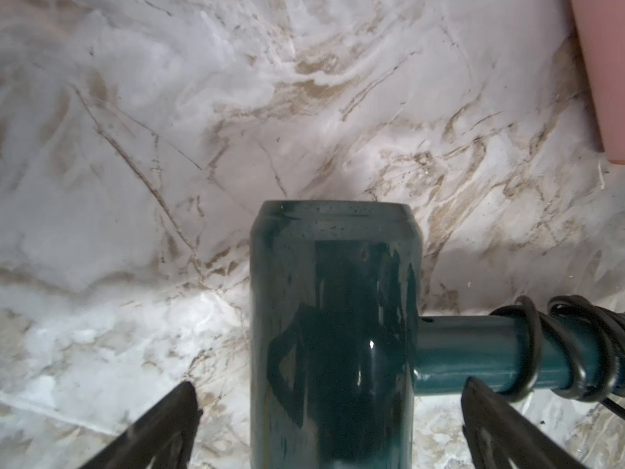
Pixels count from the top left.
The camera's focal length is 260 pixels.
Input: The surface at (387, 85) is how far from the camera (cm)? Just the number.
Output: 14.9
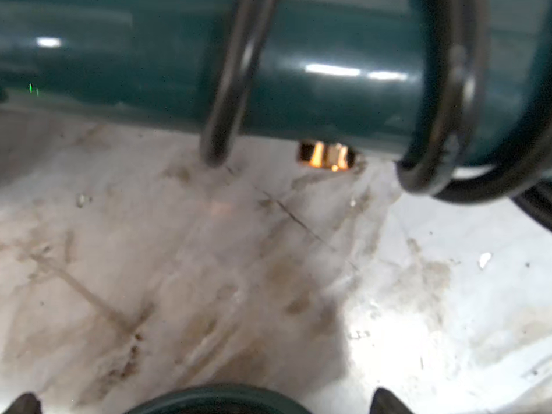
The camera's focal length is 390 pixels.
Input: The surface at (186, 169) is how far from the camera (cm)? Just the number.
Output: 9.6
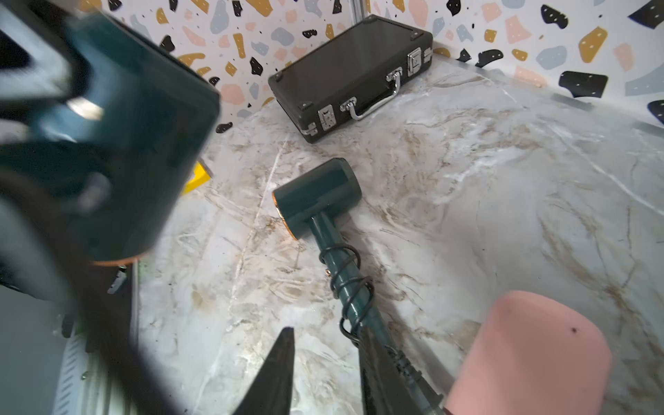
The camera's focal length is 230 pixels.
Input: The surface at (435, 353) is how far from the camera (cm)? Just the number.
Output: 23.4
